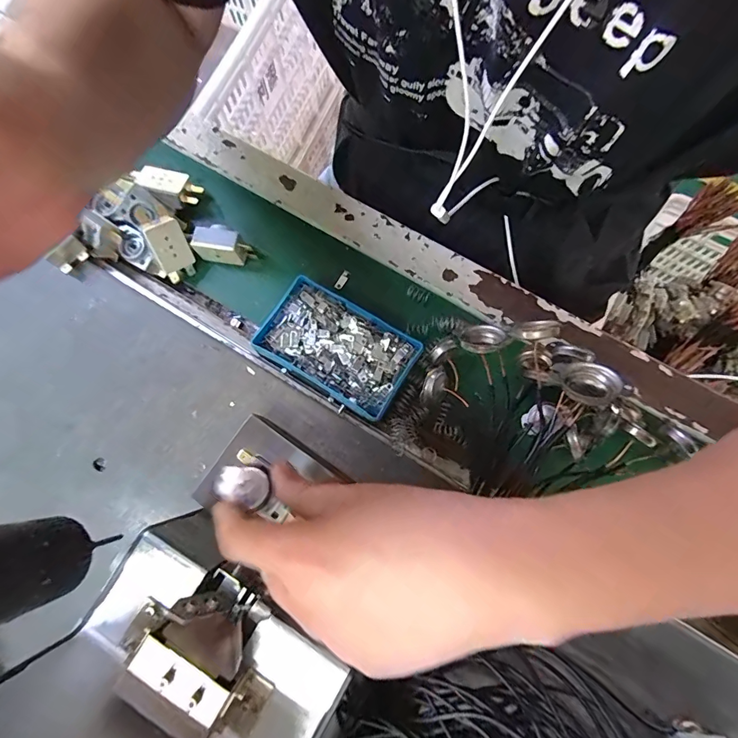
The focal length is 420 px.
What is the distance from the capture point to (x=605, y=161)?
241 millimetres

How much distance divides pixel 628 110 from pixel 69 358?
0.376 metres

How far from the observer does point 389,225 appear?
0.365 metres

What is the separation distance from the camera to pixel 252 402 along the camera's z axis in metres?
0.309

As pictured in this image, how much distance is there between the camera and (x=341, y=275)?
1.176ft

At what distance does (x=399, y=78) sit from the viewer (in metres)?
0.262

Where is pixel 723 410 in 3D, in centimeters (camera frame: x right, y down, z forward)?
(26.8, 3.1, 31.9)

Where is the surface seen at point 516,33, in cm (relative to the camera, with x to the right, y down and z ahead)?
(7.0, -15.9, 20.0)

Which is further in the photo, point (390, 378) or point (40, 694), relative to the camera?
point (390, 378)

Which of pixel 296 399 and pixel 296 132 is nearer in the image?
pixel 296 399

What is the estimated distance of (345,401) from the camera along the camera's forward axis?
31.7 cm

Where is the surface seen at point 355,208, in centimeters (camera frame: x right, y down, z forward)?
(-1.2, -13.9, 36.7)

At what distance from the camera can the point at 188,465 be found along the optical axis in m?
0.299

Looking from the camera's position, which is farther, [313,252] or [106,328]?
[313,252]

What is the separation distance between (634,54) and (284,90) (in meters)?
0.710

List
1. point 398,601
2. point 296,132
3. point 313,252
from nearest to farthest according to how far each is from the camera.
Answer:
point 398,601, point 313,252, point 296,132

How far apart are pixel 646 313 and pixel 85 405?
897 millimetres

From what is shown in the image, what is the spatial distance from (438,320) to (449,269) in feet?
0.154

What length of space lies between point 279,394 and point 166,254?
148 mm

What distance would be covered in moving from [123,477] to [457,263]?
30.4cm

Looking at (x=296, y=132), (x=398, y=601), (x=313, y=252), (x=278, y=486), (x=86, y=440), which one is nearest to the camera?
(x=398, y=601)

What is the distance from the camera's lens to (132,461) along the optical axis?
0.300 meters

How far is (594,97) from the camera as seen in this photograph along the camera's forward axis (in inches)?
8.20
